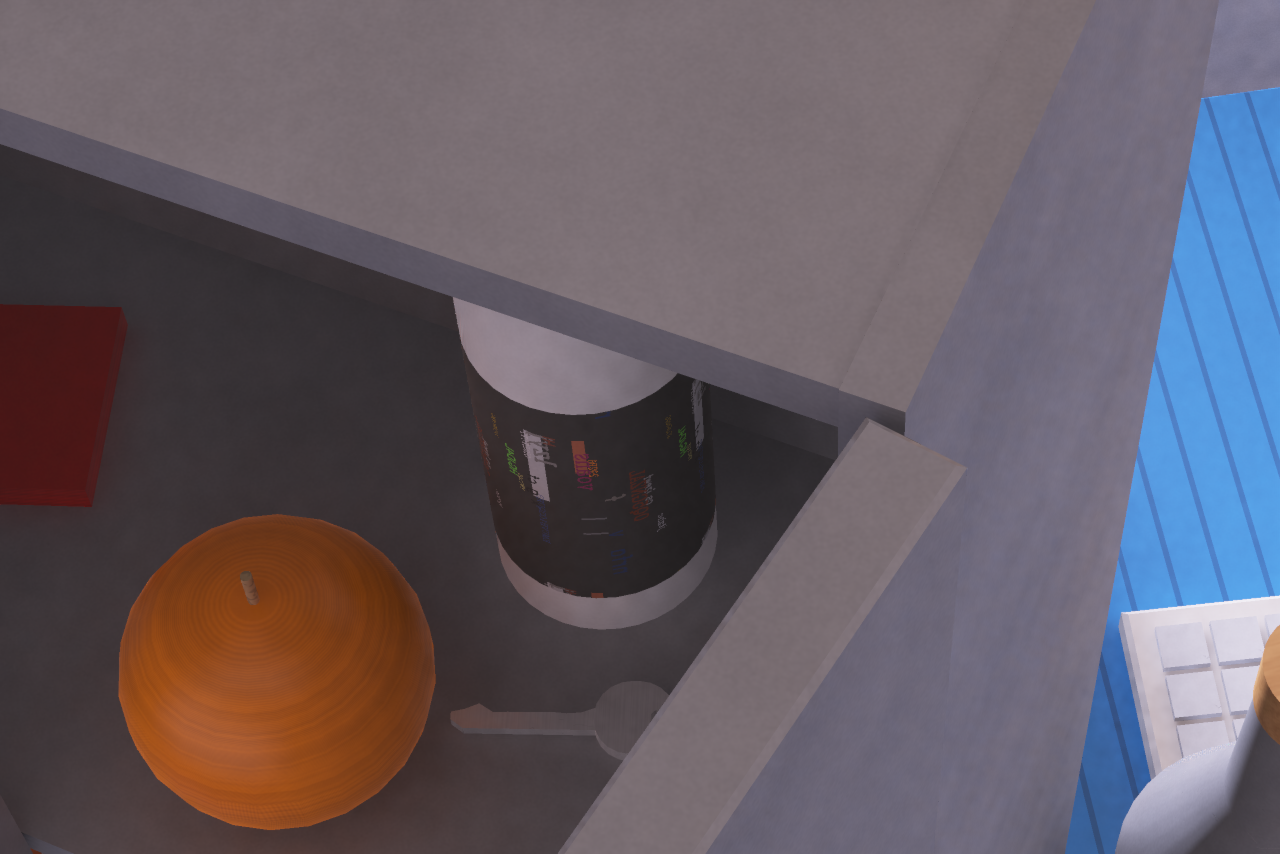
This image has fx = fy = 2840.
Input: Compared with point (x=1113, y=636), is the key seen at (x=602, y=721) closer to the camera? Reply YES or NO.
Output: YES
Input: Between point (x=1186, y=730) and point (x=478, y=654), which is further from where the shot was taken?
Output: point (x=1186, y=730)
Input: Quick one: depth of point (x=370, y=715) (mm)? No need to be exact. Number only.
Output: 599
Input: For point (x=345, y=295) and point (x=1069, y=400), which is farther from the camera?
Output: point (x=345, y=295)
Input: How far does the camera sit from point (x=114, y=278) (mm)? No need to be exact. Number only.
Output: 723
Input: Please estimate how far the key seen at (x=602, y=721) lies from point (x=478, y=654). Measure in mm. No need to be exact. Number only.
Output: 36
